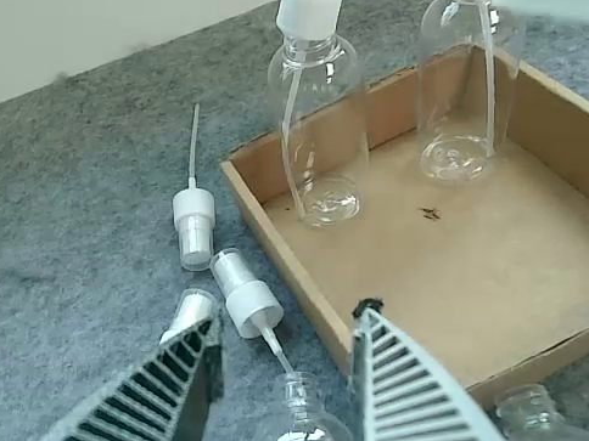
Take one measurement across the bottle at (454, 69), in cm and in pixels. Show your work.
Real size ~ 4.2 cm
Endpoints: (419, 66), (516, 76)
Size in pixels = sqrt((516 - 419)**2 + (76 - 66)**2) = 98 px
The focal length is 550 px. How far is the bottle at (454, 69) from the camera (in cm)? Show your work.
Distance = focal length * real size / size in pixels = 550 * 4.2 / 98 = 23.6 cm
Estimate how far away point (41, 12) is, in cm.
39.1
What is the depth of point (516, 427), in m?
0.202
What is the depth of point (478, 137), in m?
0.271
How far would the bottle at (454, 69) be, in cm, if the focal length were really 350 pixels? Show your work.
Distance = focal length * real size / size in pixels = 350 * 4.2 / 98 = 15.0 cm
